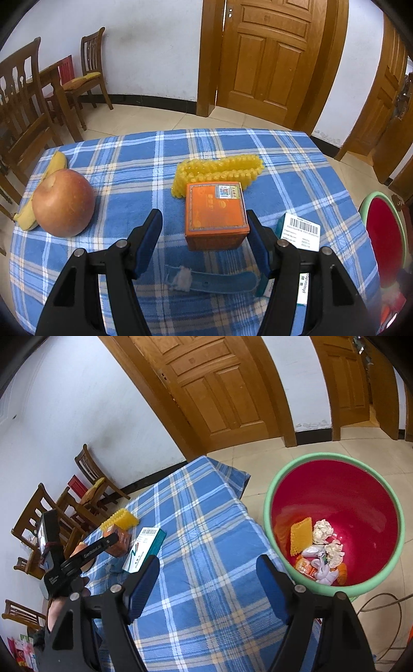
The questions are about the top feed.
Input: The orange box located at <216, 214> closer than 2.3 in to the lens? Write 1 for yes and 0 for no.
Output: 0
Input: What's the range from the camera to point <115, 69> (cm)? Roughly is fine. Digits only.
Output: 113
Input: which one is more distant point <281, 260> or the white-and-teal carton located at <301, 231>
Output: white-and-teal carton located at <301, 231>
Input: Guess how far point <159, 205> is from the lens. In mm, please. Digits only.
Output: 161
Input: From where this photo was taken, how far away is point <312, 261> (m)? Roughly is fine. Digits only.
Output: 0.06
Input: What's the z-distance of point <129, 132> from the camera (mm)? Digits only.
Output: 1152
